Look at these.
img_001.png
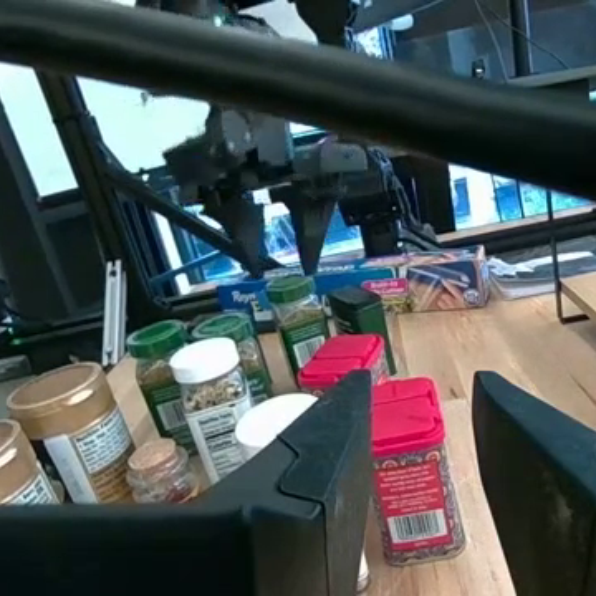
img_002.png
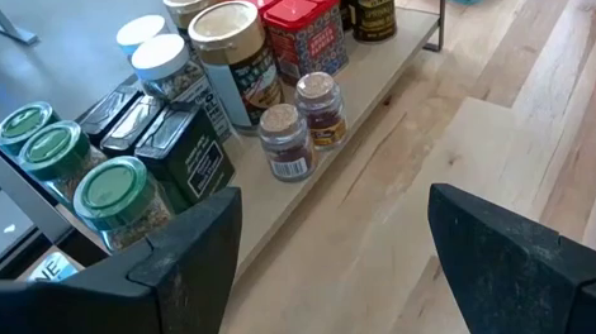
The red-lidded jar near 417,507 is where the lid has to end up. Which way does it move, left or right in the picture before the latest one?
right

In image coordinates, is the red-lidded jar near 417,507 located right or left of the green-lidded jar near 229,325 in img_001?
right

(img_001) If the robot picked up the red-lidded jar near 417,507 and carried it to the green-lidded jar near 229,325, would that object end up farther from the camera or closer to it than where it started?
farther

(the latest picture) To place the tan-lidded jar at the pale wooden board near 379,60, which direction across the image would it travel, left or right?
right

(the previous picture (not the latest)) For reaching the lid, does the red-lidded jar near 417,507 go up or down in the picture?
up

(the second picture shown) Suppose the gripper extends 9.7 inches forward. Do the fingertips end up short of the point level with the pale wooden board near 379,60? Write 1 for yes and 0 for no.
1

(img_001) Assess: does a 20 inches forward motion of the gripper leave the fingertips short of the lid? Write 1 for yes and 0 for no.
0

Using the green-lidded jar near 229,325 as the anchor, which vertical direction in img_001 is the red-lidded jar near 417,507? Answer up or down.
down

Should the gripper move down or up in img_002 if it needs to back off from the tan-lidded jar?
down

